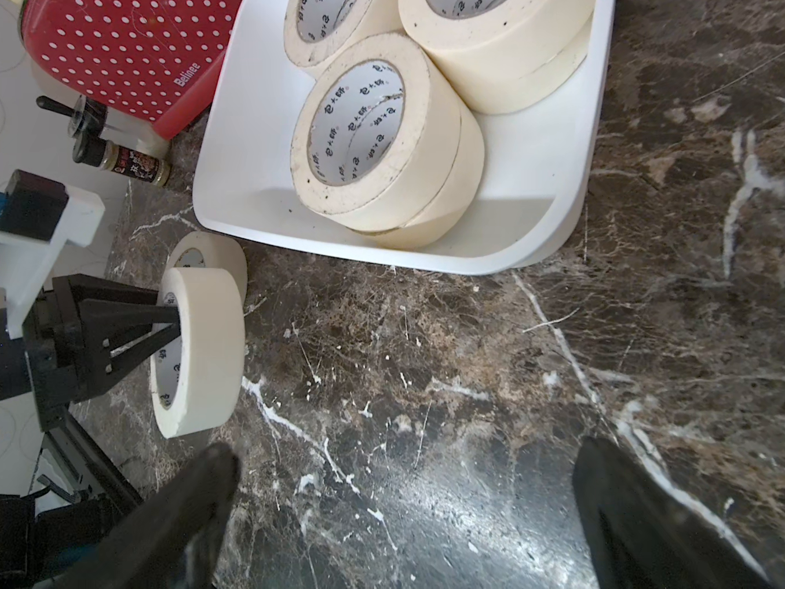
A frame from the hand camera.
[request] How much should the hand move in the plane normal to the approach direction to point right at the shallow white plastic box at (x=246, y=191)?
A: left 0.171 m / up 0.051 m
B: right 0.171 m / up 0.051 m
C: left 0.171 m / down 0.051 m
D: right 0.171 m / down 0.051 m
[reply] C
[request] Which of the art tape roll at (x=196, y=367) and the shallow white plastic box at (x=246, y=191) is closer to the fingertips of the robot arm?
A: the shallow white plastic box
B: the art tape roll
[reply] B
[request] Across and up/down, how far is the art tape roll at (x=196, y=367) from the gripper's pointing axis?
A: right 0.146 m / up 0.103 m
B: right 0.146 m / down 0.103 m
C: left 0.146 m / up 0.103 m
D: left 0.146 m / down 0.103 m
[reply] D
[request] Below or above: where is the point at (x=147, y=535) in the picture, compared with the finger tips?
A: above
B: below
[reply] B
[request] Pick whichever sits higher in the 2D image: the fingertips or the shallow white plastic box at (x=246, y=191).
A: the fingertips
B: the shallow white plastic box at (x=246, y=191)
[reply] B
